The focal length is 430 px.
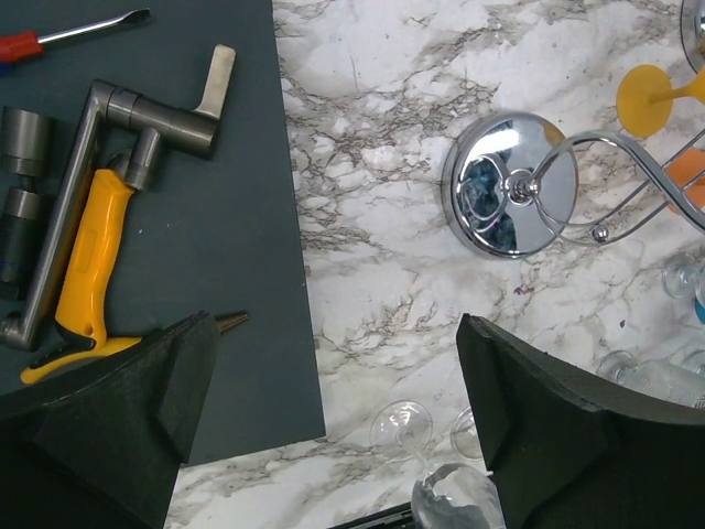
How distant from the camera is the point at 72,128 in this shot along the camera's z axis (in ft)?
0.97

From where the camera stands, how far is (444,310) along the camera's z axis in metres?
0.45

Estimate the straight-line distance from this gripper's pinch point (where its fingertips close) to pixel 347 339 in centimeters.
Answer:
28.0

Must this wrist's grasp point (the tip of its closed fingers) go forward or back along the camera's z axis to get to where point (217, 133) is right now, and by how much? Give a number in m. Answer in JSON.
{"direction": "forward", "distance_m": 0.161}

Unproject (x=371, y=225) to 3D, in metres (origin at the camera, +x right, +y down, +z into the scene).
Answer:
(0.015, -0.042, 0.413)

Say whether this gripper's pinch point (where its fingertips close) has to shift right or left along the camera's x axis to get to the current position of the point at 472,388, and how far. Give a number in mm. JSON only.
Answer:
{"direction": "right", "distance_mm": 44}

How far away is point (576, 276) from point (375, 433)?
0.28 m

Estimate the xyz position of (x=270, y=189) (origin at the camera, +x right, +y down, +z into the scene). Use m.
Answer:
(-0.068, -0.064, 0.342)

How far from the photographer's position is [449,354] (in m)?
0.46

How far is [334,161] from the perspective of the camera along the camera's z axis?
39.5 centimetres

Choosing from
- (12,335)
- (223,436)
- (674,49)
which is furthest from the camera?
(674,49)

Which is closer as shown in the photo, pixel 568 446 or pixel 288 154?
pixel 568 446

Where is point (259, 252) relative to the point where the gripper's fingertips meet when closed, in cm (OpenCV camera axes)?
(-7.1, -3.3, 19.8)

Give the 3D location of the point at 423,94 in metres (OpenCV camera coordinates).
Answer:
(0.064, -0.166, 0.405)

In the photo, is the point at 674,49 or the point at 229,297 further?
the point at 674,49

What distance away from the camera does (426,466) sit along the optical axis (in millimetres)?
469

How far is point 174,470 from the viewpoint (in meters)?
0.12

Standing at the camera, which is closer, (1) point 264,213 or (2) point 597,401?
(2) point 597,401

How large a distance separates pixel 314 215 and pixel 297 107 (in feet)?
0.31

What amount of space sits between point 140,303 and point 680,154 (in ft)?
1.90

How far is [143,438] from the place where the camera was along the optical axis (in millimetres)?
101

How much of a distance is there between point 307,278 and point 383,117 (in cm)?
16.5

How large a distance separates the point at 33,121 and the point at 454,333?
0.39 metres

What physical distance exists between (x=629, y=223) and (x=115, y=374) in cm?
54.3

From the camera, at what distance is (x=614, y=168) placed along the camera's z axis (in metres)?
0.47

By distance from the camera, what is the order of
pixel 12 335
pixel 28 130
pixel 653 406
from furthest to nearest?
1. pixel 12 335
2. pixel 28 130
3. pixel 653 406

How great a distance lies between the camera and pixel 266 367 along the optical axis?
364mm
